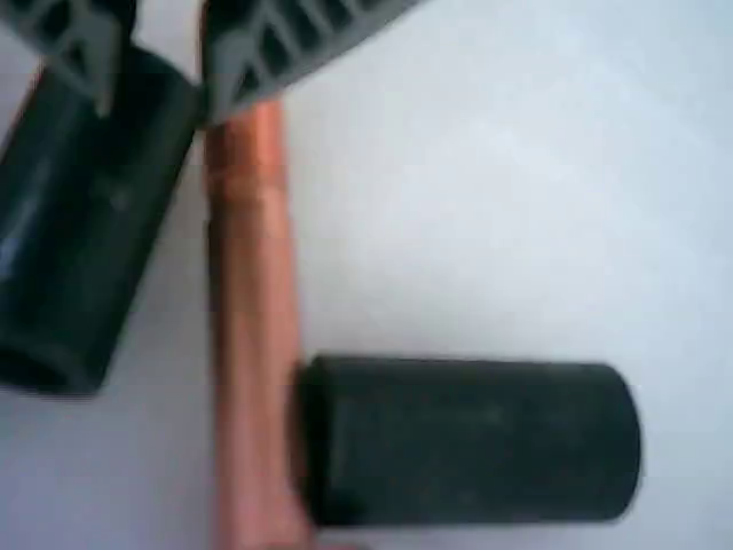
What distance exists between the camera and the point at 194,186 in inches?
5.53

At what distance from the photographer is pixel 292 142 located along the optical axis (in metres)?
0.135

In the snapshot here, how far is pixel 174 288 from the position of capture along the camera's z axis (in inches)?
5.83

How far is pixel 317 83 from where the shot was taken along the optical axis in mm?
130

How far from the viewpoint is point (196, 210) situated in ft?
0.465

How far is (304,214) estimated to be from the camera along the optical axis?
0.141 meters
